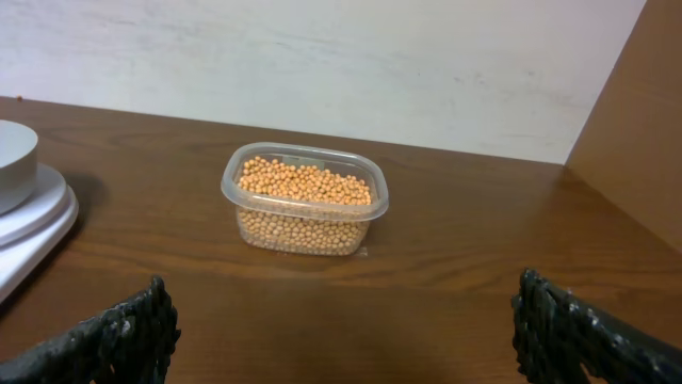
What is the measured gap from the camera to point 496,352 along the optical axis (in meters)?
0.285

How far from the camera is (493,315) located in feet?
1.049

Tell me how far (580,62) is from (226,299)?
0.685m

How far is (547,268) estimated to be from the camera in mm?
397

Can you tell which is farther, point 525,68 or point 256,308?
point 525,68

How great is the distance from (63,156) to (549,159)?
2.720ft

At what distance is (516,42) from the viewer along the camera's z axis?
57.3 centimetres

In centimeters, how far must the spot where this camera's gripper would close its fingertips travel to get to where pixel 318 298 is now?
22.1

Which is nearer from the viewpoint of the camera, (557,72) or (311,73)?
(311,73)

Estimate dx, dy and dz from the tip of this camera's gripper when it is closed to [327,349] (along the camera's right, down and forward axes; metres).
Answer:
(-0.007, 0.087, 0.170)

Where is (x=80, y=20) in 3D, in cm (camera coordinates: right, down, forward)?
(-36.9, -24.3, 49.2)

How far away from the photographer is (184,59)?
53.2 cm

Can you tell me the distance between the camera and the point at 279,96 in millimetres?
578

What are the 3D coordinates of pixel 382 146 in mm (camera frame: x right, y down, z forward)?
(79, -77, 619)

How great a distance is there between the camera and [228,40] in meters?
0.525

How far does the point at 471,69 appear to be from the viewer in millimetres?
589

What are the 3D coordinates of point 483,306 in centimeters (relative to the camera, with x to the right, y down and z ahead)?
(13.8, 11.1, 32.7)

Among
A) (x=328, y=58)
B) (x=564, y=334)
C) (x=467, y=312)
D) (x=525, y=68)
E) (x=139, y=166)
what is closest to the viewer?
(x=564, y=334)

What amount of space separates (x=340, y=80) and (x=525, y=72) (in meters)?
0.327

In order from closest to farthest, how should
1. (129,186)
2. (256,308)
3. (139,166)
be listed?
(256,308) < (129,186) < (139,166)

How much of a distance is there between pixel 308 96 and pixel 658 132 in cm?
55.1

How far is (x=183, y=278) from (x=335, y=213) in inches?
5.69

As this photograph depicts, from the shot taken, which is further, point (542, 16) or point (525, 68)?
point (525, 68)

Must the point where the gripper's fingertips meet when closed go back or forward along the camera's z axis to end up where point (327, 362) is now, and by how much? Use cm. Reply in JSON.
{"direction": "forward", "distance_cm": 16.1}

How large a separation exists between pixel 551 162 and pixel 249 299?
67.6 centimetres

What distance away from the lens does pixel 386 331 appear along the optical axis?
0.287 meters

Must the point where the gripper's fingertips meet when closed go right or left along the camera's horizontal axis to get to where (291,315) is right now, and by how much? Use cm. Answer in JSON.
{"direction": "left", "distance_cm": 3.8}
